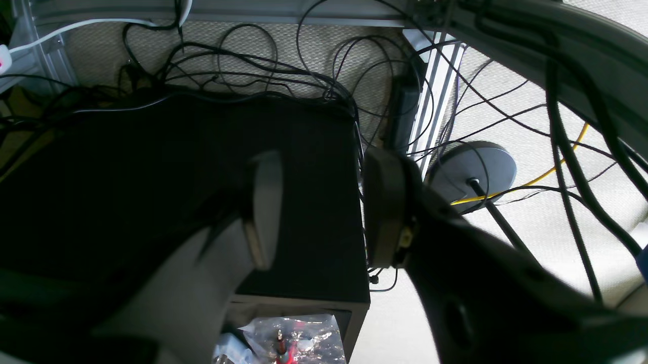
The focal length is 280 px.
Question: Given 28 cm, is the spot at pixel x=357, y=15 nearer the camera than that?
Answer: no

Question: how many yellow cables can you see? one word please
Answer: one

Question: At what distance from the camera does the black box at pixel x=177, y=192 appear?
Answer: approx. 37.1 cm

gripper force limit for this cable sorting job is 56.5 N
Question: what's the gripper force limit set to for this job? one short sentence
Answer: the gripper force limit is 56.5 N.

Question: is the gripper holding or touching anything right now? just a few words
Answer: nothing, it looks empty

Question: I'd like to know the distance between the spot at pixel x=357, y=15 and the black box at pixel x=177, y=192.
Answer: approx. 41.3 cm

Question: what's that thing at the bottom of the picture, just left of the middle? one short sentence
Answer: it's a clear plastic bag with some small items inside.

